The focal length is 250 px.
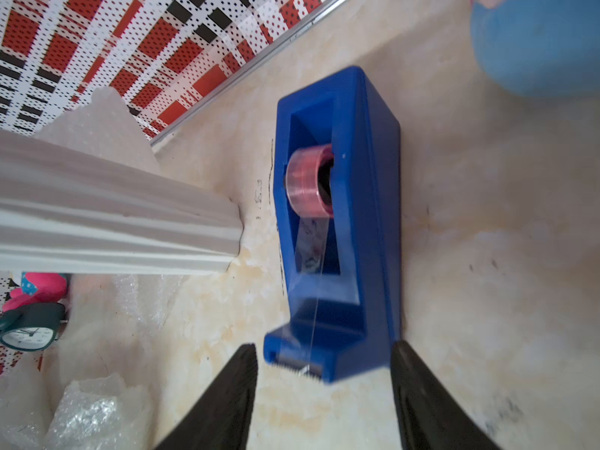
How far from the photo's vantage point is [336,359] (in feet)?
0.353

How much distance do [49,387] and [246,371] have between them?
748 millimetres

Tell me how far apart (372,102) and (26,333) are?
0.764m

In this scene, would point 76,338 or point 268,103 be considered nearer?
point 268,103

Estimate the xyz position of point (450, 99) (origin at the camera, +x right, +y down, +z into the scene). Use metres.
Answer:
(0.099, -0.076, 0.156)

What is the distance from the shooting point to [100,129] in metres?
0.251

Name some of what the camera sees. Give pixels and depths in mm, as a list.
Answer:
- blue tape dispenser (363, 218): 122 mm

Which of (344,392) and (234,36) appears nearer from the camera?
(344,392)

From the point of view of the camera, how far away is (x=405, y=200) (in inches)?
6.43

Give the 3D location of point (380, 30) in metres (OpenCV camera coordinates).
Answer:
(0.068, -0.151, 0.203)

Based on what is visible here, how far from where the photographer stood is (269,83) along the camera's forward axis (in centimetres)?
28.7

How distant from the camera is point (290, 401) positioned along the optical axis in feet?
0.649

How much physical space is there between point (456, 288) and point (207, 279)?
0.248 m

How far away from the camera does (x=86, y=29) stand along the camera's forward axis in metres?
0.326

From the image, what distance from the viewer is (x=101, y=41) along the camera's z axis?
13.46 inches

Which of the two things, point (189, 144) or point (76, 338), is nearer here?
point (189, 144)

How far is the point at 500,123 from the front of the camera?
0.449 feet

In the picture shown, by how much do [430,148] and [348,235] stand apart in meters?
0.091
